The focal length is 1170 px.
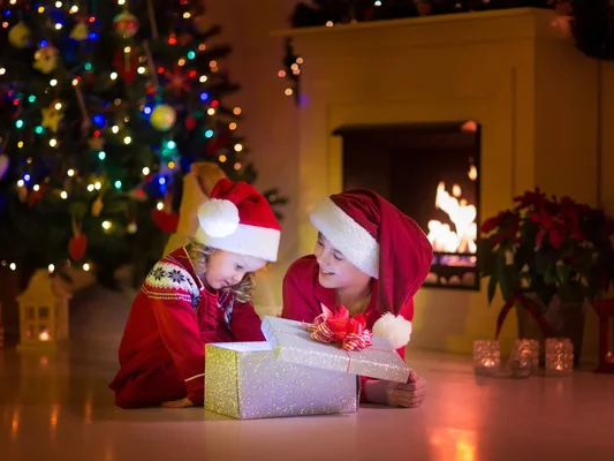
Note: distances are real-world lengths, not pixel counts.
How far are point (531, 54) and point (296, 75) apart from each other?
1.41 m

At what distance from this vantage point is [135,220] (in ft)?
18.8

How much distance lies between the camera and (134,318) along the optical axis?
377 cm

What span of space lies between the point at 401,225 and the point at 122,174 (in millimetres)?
2373

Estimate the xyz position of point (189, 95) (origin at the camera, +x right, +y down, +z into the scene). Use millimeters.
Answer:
(-597, -687, 5958)

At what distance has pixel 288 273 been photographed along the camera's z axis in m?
3.83

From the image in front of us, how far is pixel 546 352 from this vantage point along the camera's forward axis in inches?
189

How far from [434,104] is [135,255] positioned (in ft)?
5.40

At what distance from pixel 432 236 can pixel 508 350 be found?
73cm

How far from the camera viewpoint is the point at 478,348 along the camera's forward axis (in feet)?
15.7

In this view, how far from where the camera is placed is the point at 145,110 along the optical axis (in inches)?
225

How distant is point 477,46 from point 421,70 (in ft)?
1.04

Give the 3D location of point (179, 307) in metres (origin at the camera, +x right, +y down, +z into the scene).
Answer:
(-0.39, 0.23, 3.55)

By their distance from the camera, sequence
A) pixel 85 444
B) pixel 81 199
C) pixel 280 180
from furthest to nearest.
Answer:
pixel 280 180 → pixel 81 199 → pixel 85 444

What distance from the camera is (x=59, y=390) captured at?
424 cm

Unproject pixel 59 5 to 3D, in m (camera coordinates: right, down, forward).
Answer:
(-1.19, -1.08, 5.64)

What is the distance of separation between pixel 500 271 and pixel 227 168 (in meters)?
1.63

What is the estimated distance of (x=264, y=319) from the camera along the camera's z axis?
11.3ft

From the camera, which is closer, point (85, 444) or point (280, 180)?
point (85, 444)

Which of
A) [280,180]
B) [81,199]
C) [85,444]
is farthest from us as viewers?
[280,180]

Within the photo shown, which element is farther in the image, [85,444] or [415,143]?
[415,143]

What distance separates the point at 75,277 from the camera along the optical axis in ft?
20.2

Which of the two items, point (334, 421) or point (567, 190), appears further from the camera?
point (567, 190)
